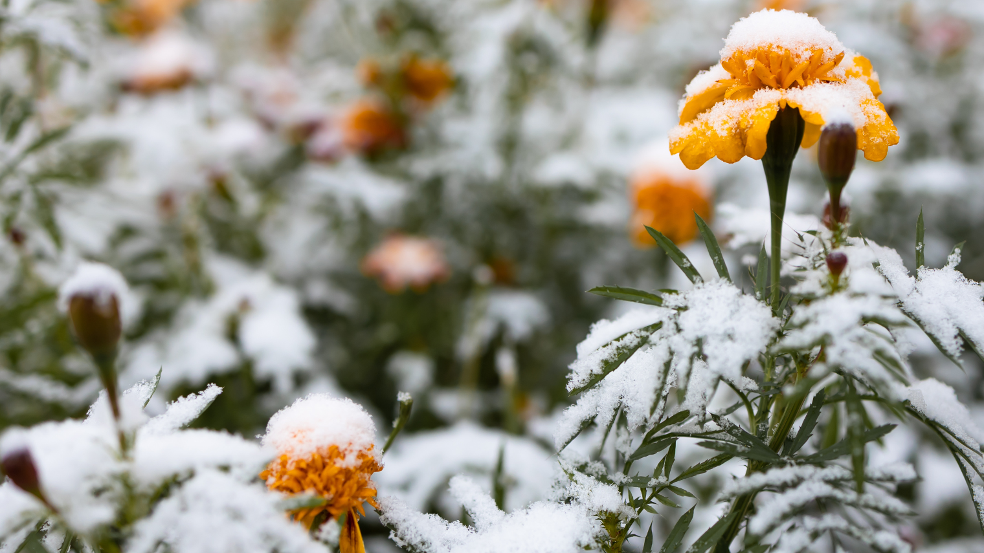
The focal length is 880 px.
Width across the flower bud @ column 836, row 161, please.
0.8 cm.
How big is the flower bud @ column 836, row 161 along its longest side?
2.2 cm.
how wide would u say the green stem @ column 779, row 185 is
0.5 cm.
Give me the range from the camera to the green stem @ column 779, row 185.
19.9 cm.
